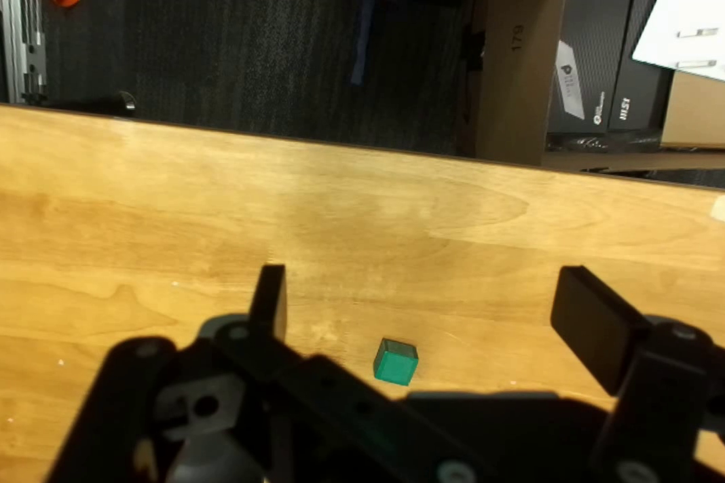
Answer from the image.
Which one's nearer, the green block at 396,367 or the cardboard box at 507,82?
I'd say the green block.
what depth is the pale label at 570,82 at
974 millimetres or so.
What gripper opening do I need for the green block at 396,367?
Just about 40 millimetres.
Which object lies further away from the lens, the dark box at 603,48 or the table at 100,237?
The more distant is the dark box.
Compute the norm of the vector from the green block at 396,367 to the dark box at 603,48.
About 823 millimetres apart.
